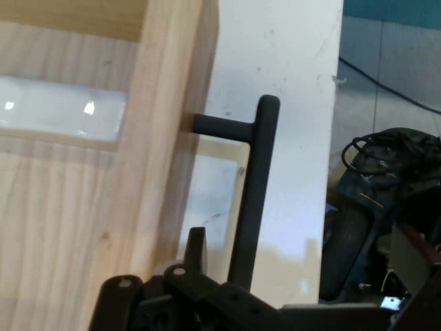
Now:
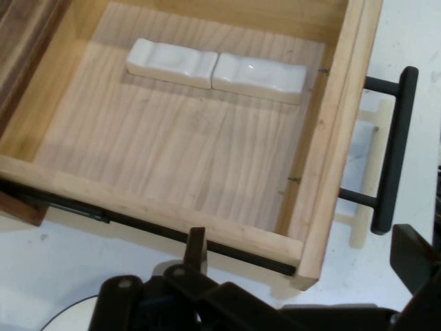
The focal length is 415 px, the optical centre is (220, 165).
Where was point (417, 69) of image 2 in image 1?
[277, 99]
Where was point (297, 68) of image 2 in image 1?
[112, 97]
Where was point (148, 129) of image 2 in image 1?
out of view
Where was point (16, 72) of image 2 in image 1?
out of view
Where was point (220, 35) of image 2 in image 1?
[1, 44]
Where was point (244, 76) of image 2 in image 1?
[31, 118]
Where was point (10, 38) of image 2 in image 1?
out of view
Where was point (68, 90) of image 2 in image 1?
out of view
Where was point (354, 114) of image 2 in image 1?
[157, 218]
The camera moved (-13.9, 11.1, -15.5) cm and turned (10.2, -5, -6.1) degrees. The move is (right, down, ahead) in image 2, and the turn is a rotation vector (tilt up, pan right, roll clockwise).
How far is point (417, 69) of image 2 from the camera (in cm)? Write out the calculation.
In image 1: (277, 99)
Lens distortion: small
Corrected for the turn = (277, 99) rotated by (-10.2, 5, 6.1) degrees = (316, 181)
Parallax in y = 181 - 69 = 112 px
Pixels from centre = 181 - 165 = 16 px
Depth = (focal length * move down - pixels from centre * move ahead) / parallax = (415 * 11.1 - 16 * (-15.5)) / 112 = (4606.5 - (-248)) / 112 = 4854.5 / 112 = 43.3 cm
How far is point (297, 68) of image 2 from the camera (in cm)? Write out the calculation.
In image 1: (112, 97)
Lens distortion: small
Corrected for the turn = (112, 97) rotated by (-10.2, 5, 6.1) degrees = (155, 163)
Parallax in x = 155 - 297 = -142 px
Pixels from centre = 155 - 220 = -65 px
Depth = (focal length * move right - pixels from centre * move ahead) / parallax = (415 * (-13.9) - (-65) * (-15.5)) / (-142) = (-5768.5 - 1007.5) / (-142) = -6776 / (-142) = 47.7 cm
